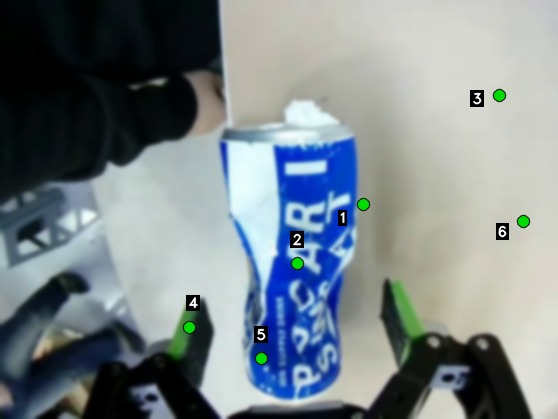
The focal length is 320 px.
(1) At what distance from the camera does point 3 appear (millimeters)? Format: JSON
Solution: {"answer_mm": 113}
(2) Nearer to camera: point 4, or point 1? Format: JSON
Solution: {"answer": "point 4"}
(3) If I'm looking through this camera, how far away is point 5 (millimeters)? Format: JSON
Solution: {"answer_mm": 132}
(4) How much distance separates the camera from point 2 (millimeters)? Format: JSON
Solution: {"answer_mm": 118}
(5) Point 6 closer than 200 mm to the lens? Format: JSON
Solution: {"answer": true}
